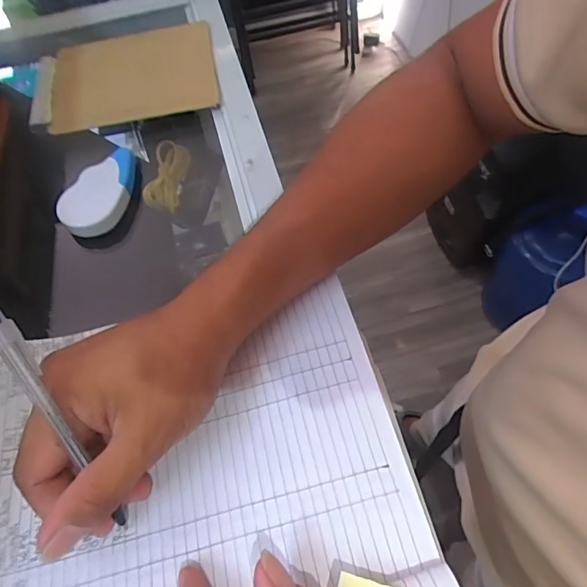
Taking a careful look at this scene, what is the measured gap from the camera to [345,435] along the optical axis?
258 mm

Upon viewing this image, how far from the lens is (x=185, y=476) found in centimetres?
25.7

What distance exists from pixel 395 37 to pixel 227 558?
8.263 feet

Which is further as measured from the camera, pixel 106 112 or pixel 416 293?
pixel 416 293

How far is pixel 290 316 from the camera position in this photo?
30.2cm

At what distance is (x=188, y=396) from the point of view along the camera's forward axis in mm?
232

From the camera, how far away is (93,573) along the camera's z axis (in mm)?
233

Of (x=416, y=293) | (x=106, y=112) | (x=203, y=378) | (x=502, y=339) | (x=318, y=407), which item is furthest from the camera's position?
(x=416, y=293)

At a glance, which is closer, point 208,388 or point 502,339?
point 208,388

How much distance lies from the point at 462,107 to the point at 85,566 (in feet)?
1.152

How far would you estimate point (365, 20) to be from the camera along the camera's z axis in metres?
2.186

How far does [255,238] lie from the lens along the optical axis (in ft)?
0.882

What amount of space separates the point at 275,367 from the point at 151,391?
8.5cm

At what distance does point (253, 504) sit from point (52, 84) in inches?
16.75

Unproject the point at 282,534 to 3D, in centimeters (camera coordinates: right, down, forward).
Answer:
(-0.6, 12.1, 23.5)

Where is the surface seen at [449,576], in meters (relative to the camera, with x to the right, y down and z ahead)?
(0.072, 0.129, 0.214)

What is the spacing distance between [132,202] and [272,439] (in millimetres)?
224

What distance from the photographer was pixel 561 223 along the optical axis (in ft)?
3.757

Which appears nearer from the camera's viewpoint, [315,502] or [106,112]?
[315,502]

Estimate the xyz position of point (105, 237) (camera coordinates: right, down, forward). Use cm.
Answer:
(-14.9, -4.4, 36.9)

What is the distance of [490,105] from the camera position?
0.322m

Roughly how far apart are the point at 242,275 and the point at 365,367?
92mm

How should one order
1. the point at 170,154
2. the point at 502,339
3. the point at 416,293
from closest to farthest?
the point at 502,339, the point at 170,154, the point at 416,293
